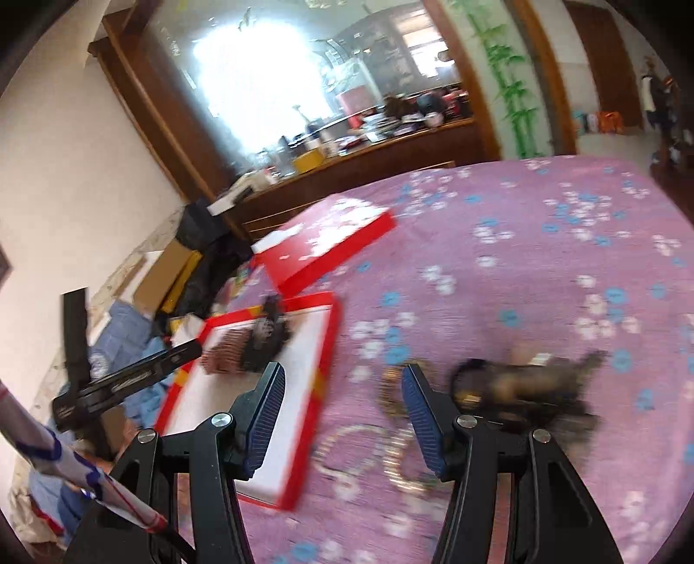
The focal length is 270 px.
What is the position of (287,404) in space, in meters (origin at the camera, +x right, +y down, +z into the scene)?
(-0.061, 0.115, 0.275)

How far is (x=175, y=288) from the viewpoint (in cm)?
100.0

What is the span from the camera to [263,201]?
1.009 meters

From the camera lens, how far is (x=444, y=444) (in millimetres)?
69

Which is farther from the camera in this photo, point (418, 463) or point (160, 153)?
point (160, 153)

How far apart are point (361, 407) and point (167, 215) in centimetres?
174.3

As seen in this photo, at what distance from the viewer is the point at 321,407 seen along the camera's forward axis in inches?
10.16

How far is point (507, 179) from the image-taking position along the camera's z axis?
40.3 cm

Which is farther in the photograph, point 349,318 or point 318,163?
point 318,163

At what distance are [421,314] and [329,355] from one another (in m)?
0.113

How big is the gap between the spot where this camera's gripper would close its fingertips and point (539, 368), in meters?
0.135

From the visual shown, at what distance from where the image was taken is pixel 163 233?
4.501 feet

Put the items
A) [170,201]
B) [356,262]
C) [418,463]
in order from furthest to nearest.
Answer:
[170,201], [356,262], [418,463]

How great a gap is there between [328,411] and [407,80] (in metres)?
0.897

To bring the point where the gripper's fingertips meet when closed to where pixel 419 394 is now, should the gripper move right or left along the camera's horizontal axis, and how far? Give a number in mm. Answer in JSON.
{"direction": "right", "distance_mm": 29}

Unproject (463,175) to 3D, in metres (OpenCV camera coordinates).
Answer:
(0.244, -0.252, 0.457)

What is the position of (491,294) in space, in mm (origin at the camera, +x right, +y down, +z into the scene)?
(163, -6, 260)

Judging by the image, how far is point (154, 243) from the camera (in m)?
1.327

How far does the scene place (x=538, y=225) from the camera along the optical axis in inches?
11.43

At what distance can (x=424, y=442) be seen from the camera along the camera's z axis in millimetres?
83

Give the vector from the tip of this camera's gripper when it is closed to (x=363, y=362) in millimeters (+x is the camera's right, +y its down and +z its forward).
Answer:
(21, 30, 151)

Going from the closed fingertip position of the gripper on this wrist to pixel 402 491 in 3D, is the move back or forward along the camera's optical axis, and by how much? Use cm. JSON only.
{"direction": "forward", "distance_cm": 3.6}

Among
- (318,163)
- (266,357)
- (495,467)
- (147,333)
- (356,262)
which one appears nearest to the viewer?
(495,467)

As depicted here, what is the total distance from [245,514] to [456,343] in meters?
0.278

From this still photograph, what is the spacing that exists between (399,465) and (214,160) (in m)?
1.483

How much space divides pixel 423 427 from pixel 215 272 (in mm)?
1223

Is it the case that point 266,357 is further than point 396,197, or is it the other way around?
point 396,197
